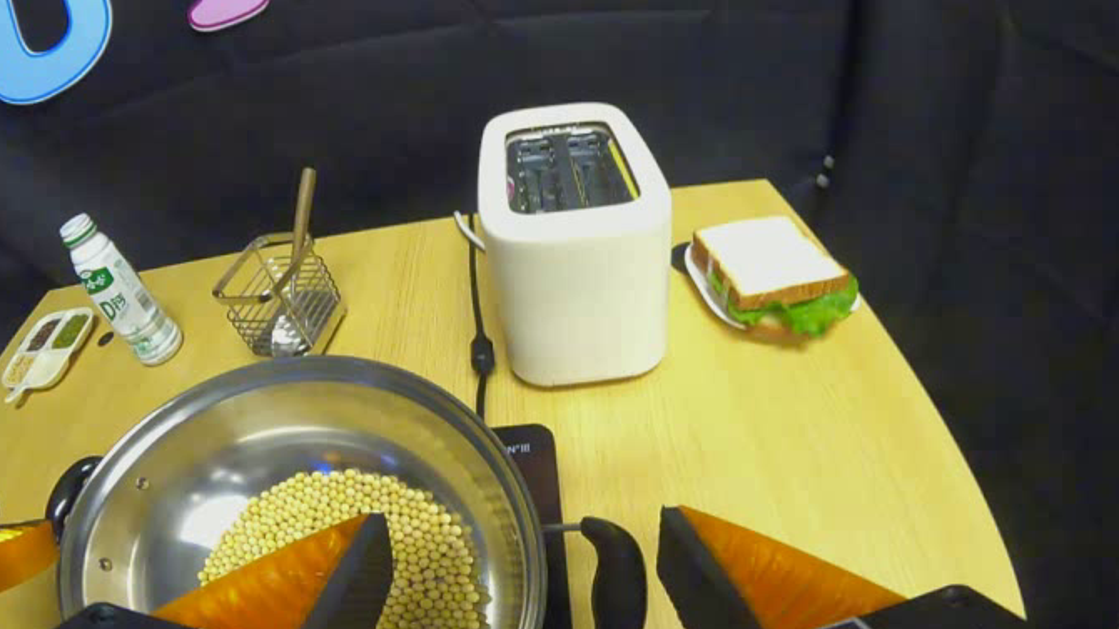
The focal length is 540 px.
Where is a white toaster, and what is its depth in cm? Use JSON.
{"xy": [570, 179], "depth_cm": 36.2}
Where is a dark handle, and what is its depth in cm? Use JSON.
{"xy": [622, 571], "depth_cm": 16.9}
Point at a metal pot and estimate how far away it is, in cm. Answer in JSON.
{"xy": [309, 412], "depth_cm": 30.6}
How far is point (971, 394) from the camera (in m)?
0.623
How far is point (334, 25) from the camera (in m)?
0.603
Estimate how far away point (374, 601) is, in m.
0.119
